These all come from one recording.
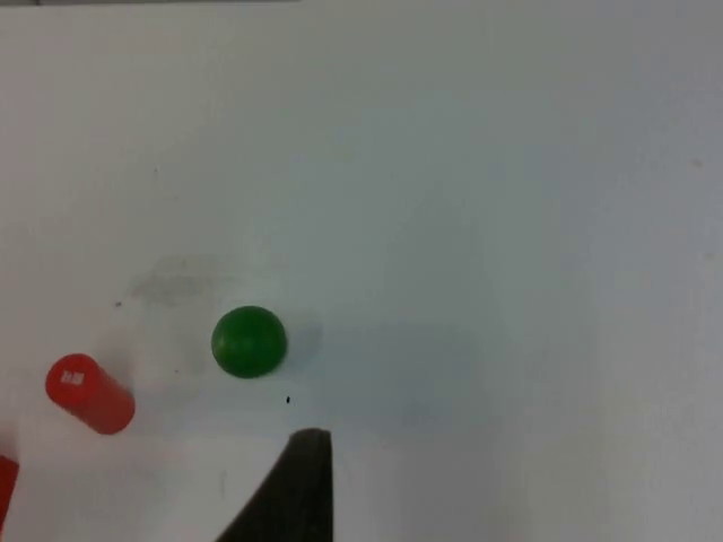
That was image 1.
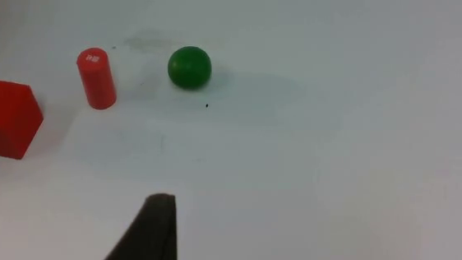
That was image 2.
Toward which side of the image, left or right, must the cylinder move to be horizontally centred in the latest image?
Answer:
right
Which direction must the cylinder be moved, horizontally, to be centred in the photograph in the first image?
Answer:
right
